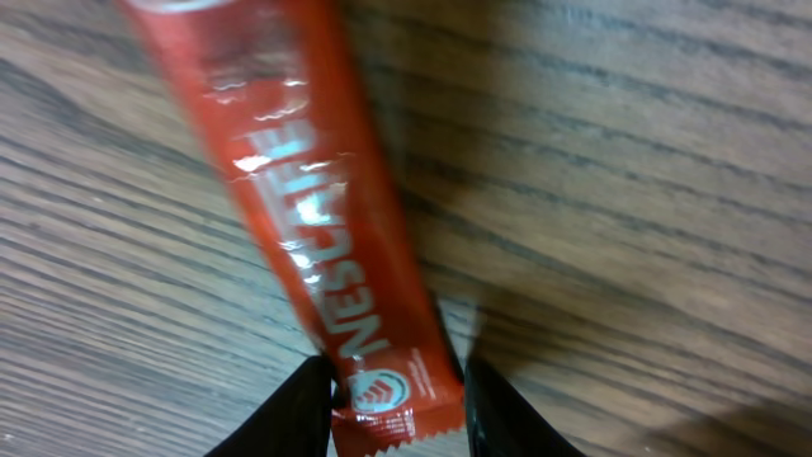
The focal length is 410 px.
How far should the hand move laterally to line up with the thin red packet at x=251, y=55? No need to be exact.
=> Approximately 2 cm to the left.
